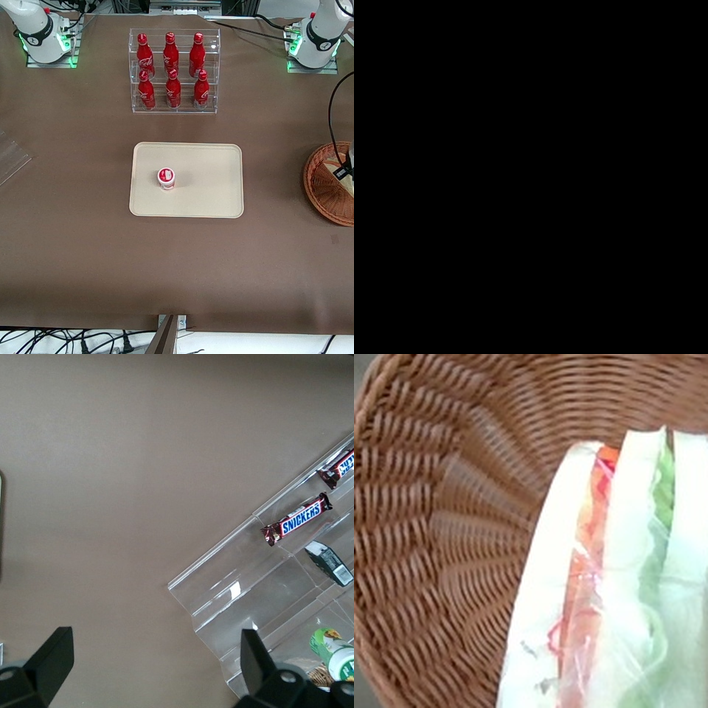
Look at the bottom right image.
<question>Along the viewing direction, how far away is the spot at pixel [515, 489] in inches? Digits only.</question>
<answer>15.3</answer>
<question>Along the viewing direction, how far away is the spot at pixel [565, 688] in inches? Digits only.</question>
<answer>6.1</answer>
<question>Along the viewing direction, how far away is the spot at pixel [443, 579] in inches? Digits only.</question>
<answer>16.5</answer>
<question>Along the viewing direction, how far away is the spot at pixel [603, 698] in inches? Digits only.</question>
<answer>5.9</answer>
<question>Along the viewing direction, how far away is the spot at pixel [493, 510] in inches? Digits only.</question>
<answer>15.7</answer>
